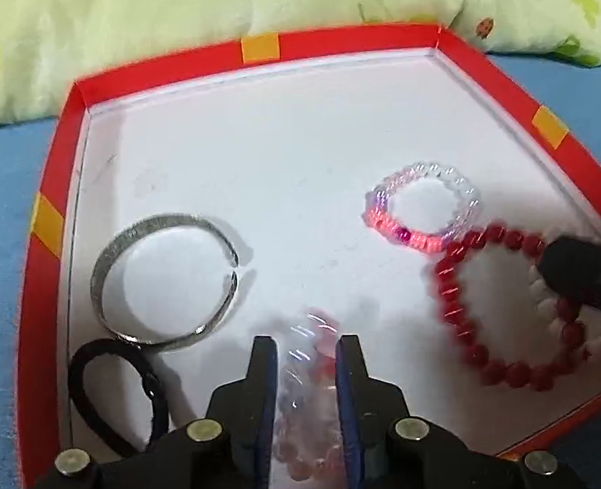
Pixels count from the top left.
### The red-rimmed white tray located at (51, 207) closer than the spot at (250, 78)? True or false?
True

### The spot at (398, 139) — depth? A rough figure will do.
Close to 227 mm.

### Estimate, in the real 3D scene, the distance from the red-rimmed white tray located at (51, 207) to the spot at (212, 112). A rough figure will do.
Around 112 mm, point to point.

